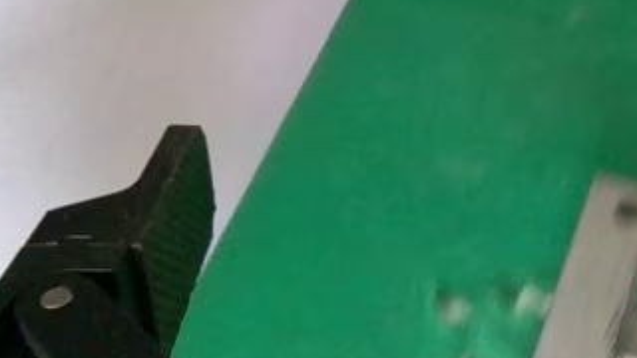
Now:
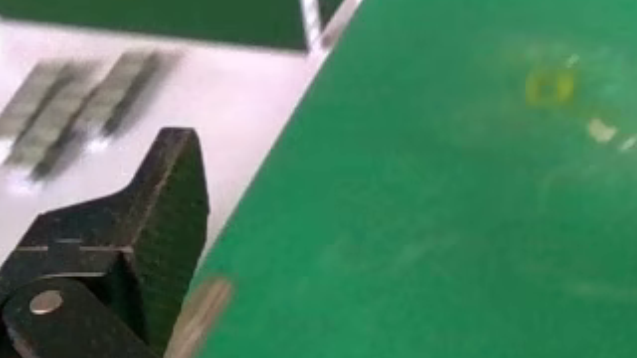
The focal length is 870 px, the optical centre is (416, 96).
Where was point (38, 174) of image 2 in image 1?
out of view
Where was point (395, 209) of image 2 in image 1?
out of view
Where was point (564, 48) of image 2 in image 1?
out of view
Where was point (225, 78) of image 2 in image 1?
out of view
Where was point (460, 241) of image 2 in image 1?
out of view
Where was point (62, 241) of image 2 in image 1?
on the gripper
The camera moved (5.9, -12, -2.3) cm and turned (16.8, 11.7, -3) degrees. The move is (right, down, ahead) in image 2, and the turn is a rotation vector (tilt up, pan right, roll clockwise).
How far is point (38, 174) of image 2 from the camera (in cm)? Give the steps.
In image 1: out of view, so can't triangulate
Depth ≈ 63.9 cm
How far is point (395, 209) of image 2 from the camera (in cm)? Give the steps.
In image 1: out of view, so can't triangulate
Depth ≈ 47.5 cm
